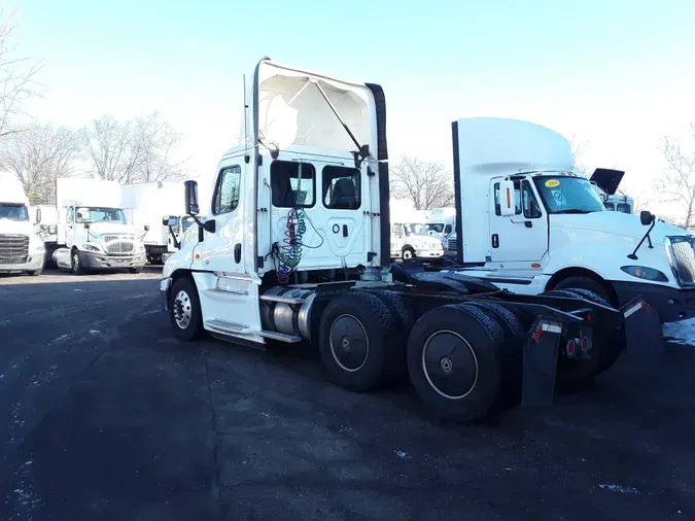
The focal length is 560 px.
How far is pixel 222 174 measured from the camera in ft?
25.2

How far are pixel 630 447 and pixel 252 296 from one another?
4.54m

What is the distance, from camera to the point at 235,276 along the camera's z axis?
751cm

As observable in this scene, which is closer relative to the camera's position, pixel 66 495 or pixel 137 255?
pixel 66 495

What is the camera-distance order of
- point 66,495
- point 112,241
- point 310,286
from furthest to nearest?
point 112,241 → point 310,286 → point 66,495

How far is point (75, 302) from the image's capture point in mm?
12828

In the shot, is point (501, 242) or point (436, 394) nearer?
point (436, 394)

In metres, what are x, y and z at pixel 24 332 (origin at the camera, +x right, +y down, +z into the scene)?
(-5.33, 1.18, 9.17)

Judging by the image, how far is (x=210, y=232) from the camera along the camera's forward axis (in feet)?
25.7

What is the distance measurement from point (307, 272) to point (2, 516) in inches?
193

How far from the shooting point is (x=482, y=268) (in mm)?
9523

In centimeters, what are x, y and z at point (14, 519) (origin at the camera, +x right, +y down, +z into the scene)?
(-198, 154, 331)

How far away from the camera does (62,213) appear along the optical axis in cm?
2259

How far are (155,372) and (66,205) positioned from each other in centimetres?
1859

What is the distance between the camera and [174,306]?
337 inches

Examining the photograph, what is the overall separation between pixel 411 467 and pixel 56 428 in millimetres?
3075

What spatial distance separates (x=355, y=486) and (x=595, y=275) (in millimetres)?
5709

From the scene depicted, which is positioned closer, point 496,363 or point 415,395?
point 496,363

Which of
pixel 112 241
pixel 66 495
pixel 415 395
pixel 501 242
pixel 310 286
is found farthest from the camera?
pixel 112 241

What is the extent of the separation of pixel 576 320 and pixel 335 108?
4.90 metres

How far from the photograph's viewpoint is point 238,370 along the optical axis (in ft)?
22.2

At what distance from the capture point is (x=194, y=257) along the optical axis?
26.7 feet

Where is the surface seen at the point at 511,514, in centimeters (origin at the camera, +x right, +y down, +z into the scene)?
(99, 153, 336)
